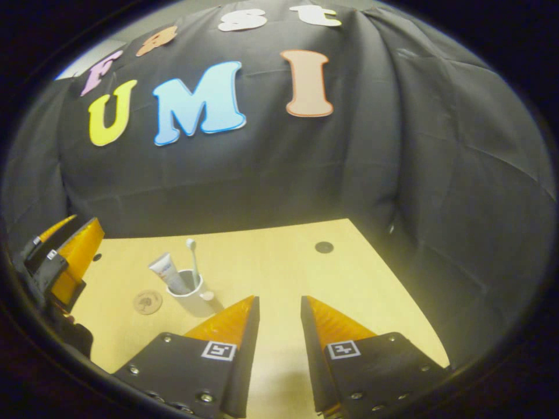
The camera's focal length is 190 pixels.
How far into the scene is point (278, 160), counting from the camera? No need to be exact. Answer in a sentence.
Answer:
The range from the camera to point (278, 160) is 61 cm.
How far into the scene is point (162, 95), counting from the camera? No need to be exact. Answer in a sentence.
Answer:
The range from the camera to point (162, 95) is 47 cm.
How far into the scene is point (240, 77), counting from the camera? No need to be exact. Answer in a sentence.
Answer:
The range from the camera to point (240, 77) is 47 cm.
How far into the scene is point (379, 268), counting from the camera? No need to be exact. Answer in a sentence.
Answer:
The range from the camera to point (379, 268) is 42 cm.
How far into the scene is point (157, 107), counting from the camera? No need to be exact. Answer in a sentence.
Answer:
The range from the camera to point (157, 107) is 49 cm.
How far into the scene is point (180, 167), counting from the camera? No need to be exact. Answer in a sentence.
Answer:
The range from the camera to point (180, 167) is 58 cm.
